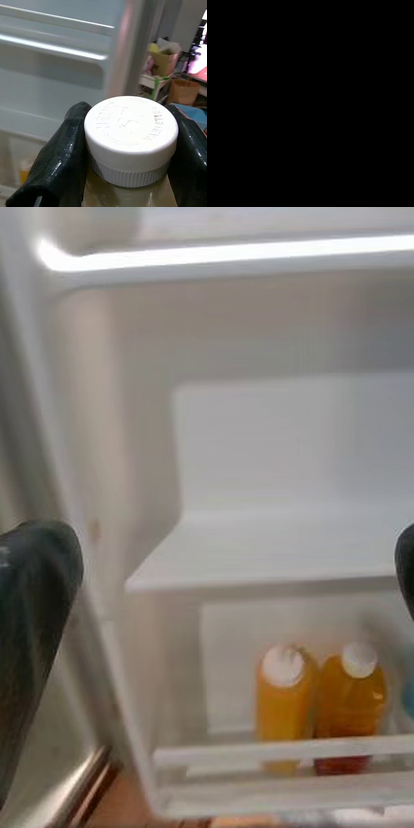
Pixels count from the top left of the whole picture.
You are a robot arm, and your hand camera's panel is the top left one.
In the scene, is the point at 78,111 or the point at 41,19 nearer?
the point at 78,111

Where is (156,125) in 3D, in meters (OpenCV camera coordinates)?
(0.021, 0.008, 0.067)

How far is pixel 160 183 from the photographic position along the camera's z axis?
0.237ft

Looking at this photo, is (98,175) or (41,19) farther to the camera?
(41,19)

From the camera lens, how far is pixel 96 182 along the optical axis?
0.238 feet

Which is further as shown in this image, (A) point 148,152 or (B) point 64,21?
(B) point 64,21

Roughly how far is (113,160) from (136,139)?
0.01 m

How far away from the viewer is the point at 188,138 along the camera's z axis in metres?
0.07

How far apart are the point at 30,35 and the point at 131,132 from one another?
1.014 ft

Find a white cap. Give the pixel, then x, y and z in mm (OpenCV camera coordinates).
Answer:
(130, 134), at (10, 11, 63)

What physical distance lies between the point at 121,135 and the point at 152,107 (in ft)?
0.07

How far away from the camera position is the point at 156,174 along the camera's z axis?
65mm

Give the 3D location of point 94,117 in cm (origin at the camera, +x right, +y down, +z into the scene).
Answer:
(-0.4, 0.6, 7.2)

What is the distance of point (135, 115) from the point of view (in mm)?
72

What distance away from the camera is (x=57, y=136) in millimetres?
64

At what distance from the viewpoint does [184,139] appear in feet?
0.21

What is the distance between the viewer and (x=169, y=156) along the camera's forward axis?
0.06m

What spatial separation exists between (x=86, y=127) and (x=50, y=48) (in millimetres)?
275
